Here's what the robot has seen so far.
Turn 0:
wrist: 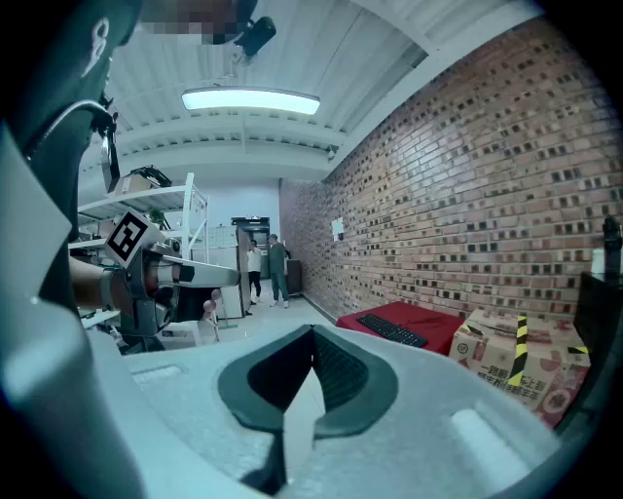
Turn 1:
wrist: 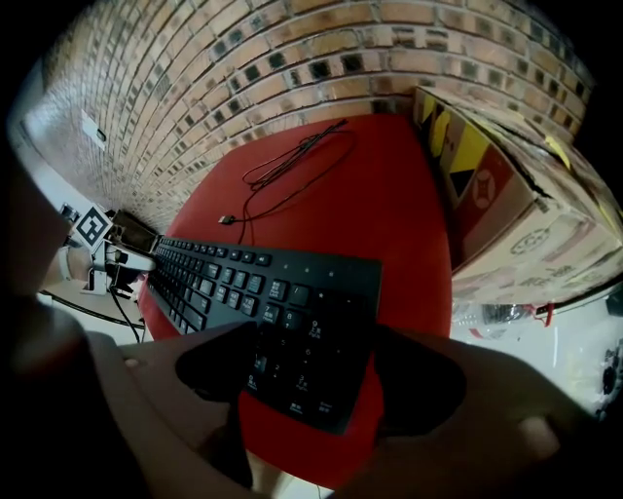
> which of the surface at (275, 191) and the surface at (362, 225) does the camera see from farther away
The surface at (275, 191)
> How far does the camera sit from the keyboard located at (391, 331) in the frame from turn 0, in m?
0.66 meters
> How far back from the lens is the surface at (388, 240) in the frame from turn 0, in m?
1.26 meters
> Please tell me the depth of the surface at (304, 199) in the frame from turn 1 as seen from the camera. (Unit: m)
0.19 meters
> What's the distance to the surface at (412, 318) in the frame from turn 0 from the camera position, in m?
0.79 meters
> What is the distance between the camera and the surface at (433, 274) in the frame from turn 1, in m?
0.10 meters
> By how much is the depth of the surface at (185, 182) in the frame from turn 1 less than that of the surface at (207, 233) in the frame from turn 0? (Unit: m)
0.90 meters
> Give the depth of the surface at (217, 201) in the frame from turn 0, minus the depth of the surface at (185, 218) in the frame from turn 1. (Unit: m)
5.03 meters
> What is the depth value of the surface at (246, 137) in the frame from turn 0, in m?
1.68 meters
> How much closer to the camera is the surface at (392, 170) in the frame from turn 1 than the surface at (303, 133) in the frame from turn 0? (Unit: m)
1.41 meters
